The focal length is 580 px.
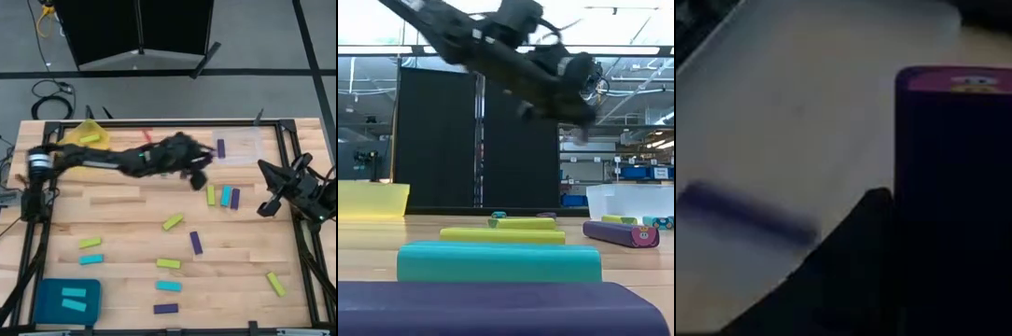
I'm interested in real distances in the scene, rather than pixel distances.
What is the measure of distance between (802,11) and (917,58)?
81 millimetres

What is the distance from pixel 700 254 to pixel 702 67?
97 millimetres

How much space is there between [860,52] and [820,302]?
1.061 ft

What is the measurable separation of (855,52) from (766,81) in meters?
0.061

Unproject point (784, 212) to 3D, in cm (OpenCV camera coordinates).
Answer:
(-2.9, 2.2, 30.6)

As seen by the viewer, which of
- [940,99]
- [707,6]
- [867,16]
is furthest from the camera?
[707,6]

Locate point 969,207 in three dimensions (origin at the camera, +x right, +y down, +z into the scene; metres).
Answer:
(0.020, 0.006, 0.092)

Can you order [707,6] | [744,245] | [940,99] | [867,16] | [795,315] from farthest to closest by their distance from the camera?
[707,6]
[867,16]
[744,245]
[940,99]
[795,315]

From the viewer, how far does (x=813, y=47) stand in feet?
1.249

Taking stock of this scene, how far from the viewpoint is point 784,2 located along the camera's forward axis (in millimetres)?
365

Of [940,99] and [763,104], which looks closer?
[940,99]

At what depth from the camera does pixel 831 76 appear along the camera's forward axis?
371 mm

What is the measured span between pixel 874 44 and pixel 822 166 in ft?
0.317

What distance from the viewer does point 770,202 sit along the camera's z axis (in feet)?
1.033

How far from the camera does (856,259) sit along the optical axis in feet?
0.254

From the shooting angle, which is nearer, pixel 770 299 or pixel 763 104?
pixel 770 299

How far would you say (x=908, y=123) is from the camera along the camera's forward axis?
0.089 meters

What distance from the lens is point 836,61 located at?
1.234ft

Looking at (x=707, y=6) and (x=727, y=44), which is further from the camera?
(x=707, y=6)

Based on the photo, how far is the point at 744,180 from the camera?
32.7 centimetres

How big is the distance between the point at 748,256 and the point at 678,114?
0.083m

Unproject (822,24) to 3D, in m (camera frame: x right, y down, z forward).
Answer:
(-0.014, -0.094, 0.378)

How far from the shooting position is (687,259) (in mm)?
307
